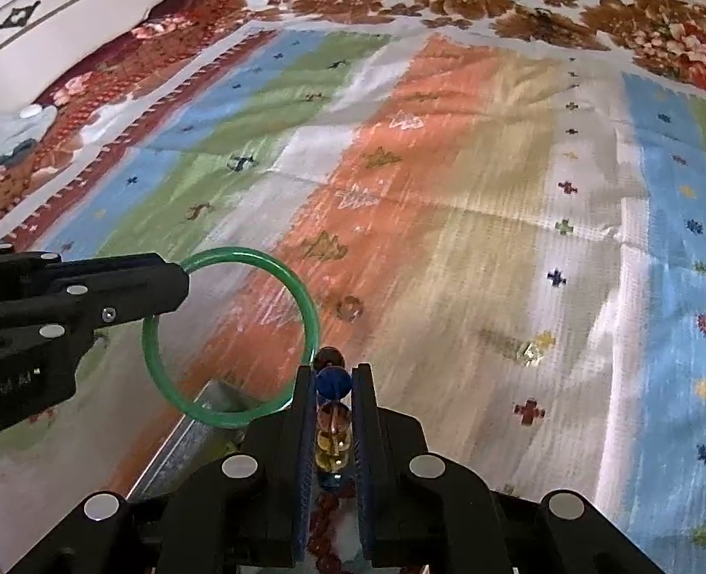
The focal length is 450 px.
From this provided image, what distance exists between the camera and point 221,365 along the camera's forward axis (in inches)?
12.12

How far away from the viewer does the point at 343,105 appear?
0.523 meters

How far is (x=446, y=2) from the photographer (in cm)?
73.0

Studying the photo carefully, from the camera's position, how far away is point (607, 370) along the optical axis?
0.271 metres

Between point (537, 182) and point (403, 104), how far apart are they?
202mm

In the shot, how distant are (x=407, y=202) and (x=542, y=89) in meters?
0.295

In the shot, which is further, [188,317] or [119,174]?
[119,174]

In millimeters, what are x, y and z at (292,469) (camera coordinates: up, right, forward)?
(-34, -11, 78)

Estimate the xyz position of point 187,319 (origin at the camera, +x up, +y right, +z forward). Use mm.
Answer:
(-26, -129, 334)

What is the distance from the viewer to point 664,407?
0.245m

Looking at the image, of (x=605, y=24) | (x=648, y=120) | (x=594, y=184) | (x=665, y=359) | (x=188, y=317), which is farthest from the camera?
(x=605, y=24)

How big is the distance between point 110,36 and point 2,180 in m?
0.555

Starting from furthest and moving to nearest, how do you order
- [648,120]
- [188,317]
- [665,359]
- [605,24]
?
[605,24] → [648,120] → [188,317] → [665,359]

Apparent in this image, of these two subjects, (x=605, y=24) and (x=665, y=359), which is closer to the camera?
(x=665, y=359)

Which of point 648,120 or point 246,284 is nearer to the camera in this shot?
point 246,284

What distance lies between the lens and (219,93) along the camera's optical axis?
1.947ft

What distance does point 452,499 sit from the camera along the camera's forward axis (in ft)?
0.223

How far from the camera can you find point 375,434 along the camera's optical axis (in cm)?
8.8

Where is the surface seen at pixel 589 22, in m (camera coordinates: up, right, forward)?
(0.483, 0.442, 0.635)

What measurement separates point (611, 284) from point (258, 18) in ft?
2.726

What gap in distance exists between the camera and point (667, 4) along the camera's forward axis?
61.4cm

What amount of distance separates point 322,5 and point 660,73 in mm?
664

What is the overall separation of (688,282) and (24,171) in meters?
0.836
